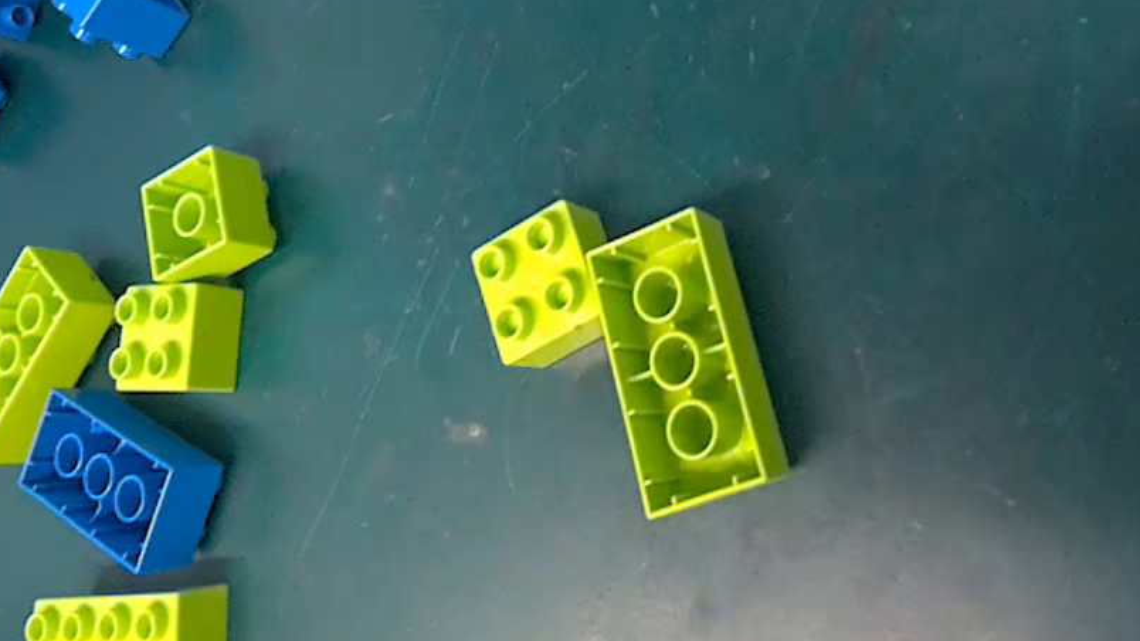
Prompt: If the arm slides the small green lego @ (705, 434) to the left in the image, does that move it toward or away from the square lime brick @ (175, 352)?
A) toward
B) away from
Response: A) toward

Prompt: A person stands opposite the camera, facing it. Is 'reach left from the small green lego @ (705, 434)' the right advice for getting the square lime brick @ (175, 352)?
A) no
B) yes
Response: A) no

